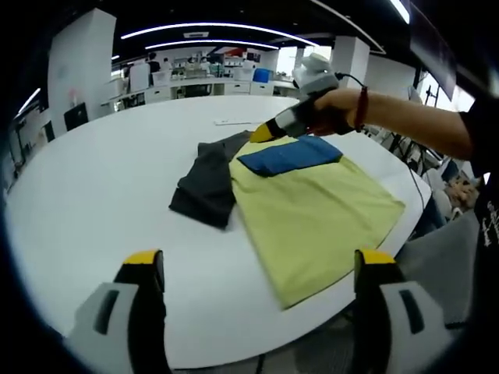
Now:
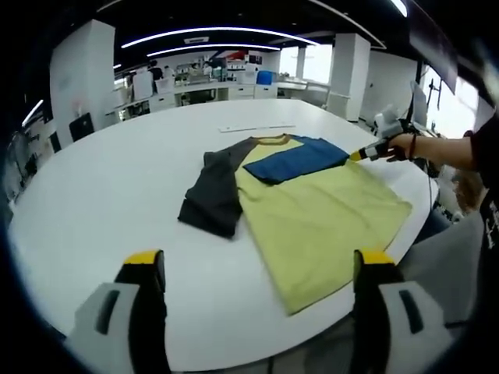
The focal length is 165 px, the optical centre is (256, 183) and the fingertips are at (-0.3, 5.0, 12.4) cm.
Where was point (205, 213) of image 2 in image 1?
[198, 202]
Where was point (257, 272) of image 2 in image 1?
[251, 264]
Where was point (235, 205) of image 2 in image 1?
[229, 195]
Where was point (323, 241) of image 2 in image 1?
[318, 235]
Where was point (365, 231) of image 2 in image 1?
[359, 228]
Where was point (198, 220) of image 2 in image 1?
[190, 210]
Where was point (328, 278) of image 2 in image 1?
[322, 272]
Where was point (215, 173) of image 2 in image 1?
[209, 163]
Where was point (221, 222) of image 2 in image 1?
[213, 212]
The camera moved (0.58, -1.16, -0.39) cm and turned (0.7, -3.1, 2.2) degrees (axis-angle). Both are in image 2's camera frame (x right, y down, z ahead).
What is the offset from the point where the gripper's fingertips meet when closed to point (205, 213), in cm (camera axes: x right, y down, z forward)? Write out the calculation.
Same point in image 1: (198, 202)
Lens distortion: small
With the camera's turn undone = (198, 202) rotated by (-0.7, 3.1, -2.2) degrees = (209, 206)
Shift in y = 206 - 213 = -7 px, too small to triangulate
Depth ≈ 24.8 cm
Right of the camera ≈ -8.1 cm
Down from the camera ≈ 4.6 cm
Offset = (right, down, depth) - fingertips = (-8.1, 4.6, 24.8) - (-0.3, 5.0, 12.4) = (-7.8, -0.4, 12.4) cm
Is that point where the fingertips would close? no
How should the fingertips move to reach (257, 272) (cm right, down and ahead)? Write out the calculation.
Same point in image 1: (251, 264)
Lens distortion: small
With the camera's turn undone = (251, 264) rotated by (-0.7, 3.1, -2.2) degrees = (263, 267)
Shift in x = 263 - 257 = 6 px, too small to triangulate
Depth ≈ 19.1 cm
Right of the camera ≈ 0.1 cm
Down from the camera ≈ 11.4 cm
Offset = (right, down, depth) - fingertips = (0.1, 11.4, 19.1) - (-0.3, 5.0, 12.4) = (0.4, 6.4, 6.7) cm
Is that point where the fingertips would close? no
